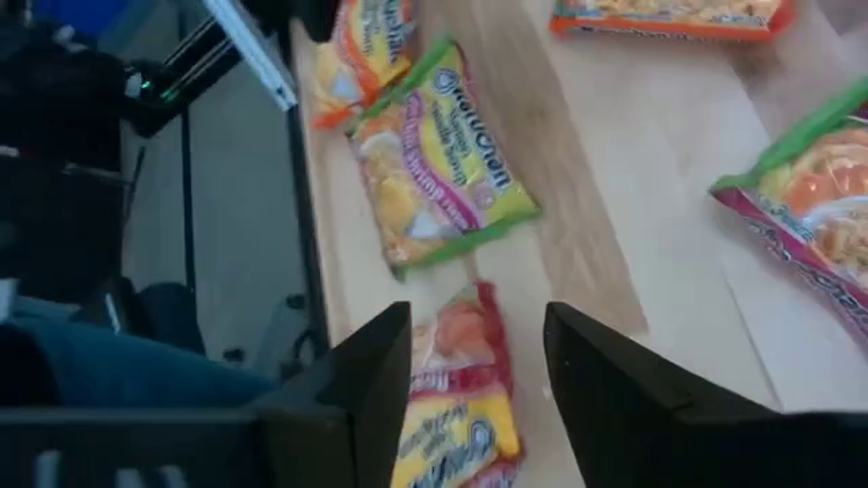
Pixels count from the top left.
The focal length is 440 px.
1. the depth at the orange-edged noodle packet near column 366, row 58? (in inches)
Maybe 14.0 inches.
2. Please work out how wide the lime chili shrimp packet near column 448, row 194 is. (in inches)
About 4.0 inches, judging by the image.
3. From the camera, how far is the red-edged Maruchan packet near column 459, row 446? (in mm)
Its depth is about 244 millimeters.
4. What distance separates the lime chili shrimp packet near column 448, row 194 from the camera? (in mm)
Roughly 297 millimeters.
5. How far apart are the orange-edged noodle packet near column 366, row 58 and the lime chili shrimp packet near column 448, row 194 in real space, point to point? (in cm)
Best guess: 14.7 centimeters.
